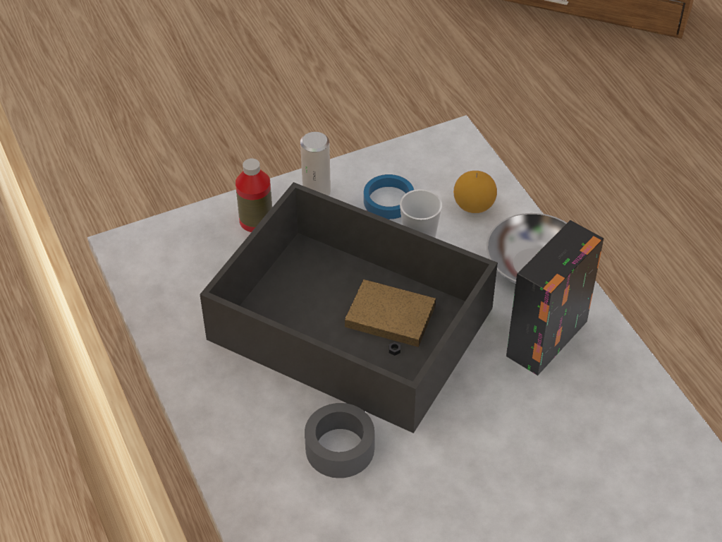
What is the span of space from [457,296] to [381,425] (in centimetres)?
30.1

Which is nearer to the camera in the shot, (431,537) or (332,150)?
(431,537)

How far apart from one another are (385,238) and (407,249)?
1.72 inches

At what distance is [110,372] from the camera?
1453 mm

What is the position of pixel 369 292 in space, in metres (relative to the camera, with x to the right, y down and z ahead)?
(0.015, 0.037, 2.253)

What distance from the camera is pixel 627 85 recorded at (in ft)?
12.460

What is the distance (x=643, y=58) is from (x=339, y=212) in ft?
6.268

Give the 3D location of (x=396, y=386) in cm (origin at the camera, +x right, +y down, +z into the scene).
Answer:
(5.6, 18.0, 201.8)

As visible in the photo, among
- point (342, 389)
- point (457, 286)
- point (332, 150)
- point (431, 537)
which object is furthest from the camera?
point (332, 150)

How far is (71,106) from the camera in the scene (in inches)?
147.35

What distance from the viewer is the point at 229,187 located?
11.554 ft

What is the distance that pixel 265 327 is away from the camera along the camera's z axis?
2.093 meters

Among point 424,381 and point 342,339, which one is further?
point 342,339

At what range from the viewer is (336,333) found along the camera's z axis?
2220mm

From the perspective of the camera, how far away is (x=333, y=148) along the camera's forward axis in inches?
142.63

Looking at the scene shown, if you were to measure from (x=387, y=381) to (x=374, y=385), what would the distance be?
0.117 ft

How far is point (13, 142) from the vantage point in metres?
1.705

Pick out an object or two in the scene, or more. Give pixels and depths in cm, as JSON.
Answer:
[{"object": "box", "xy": [553, 296], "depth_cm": 202.1}]
